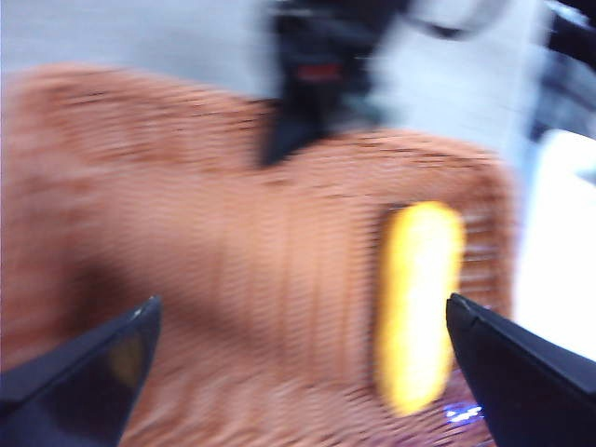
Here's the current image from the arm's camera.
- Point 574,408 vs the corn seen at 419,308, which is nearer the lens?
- point 574,408
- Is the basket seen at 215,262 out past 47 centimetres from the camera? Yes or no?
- no
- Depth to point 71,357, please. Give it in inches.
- 3.6 inches
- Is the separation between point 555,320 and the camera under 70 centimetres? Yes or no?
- yes
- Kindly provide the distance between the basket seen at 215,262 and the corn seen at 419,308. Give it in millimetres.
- 145 millimetres
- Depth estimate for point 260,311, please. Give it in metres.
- 0.293 metres
